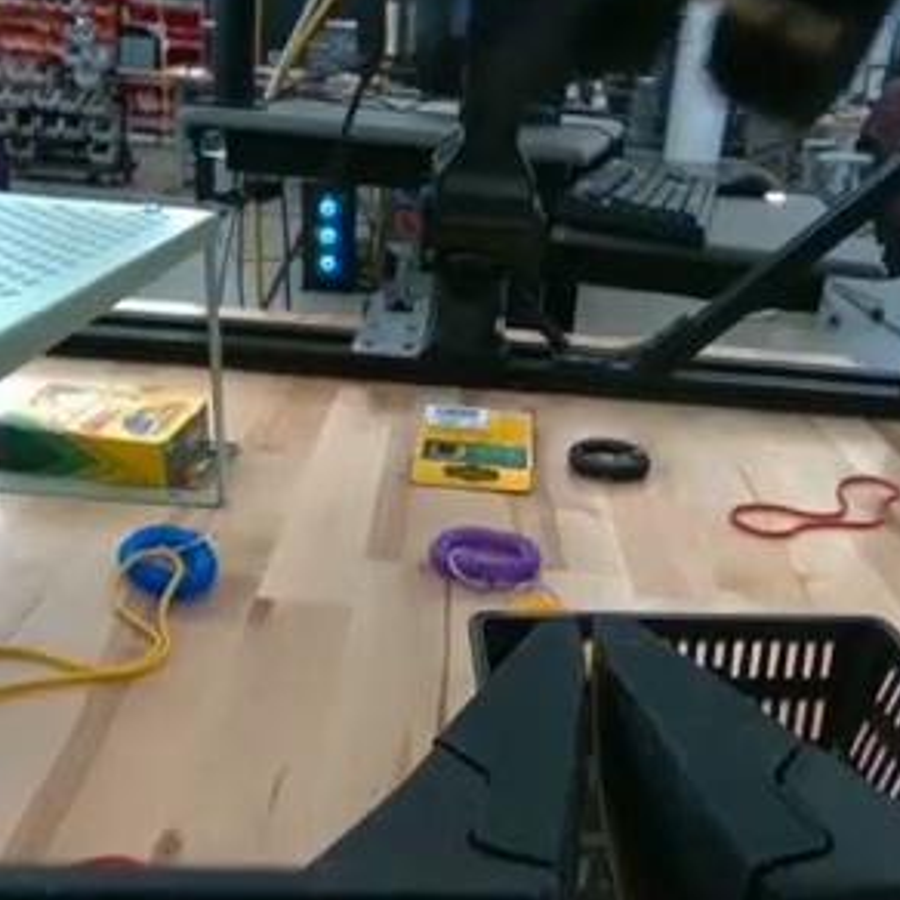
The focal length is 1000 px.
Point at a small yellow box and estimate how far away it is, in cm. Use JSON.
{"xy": [473, 442], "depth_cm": 63.8}
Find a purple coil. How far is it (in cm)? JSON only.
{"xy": [485, 559], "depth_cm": 49.8}
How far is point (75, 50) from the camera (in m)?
3.576
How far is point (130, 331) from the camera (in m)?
0.769
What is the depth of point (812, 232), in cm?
74.3
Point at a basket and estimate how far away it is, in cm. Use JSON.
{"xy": [836, 676], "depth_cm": 37.3}
